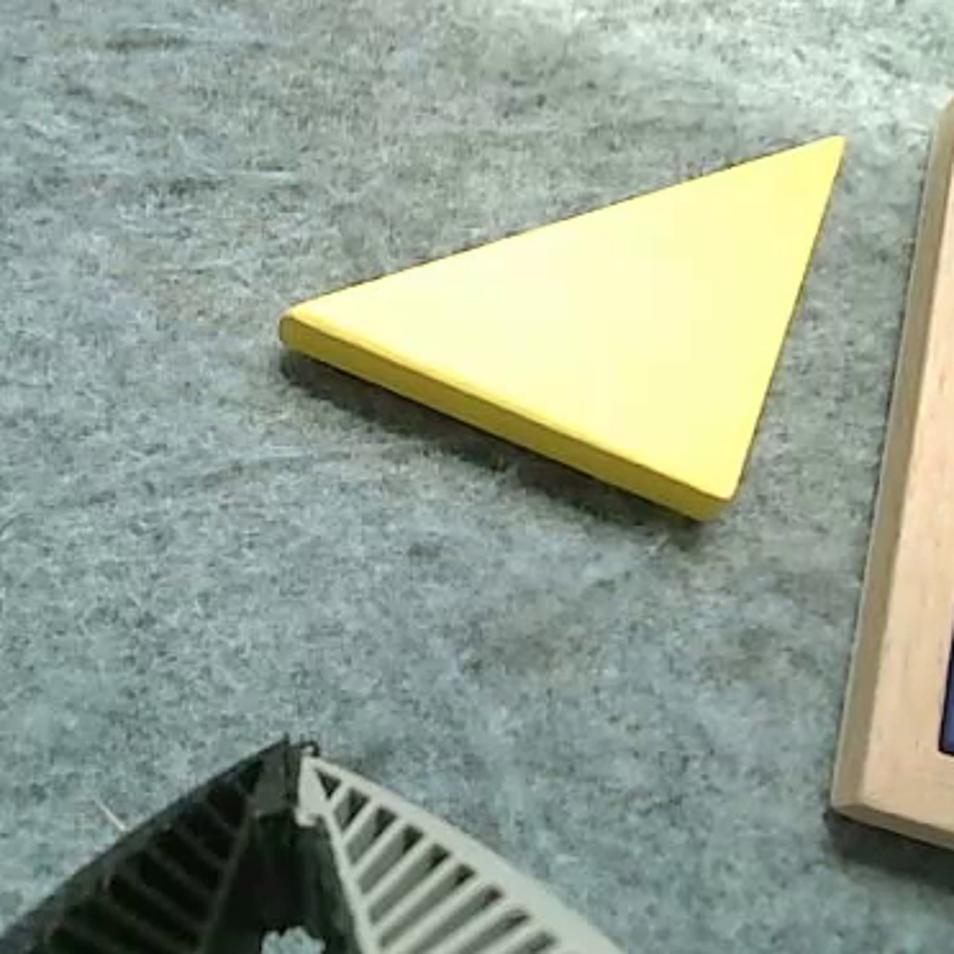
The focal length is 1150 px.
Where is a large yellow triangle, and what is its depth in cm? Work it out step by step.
Location: (619, 314)
Opposite edges: (557, 224), (642, 495)
Apparent size = √((642 − 557)² + (495 − 224)²) = 284 px
True size ≈ 4.2 cm
Depth = focal length × true size ÷ apparent size = 1150 × 4.2 ÷ 284 = 17.0 cm
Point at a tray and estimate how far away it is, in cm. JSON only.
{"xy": [901, 506], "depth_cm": 16.5}
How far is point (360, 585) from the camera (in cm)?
16.1
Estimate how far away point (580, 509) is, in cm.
16.8
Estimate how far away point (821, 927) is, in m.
0.15
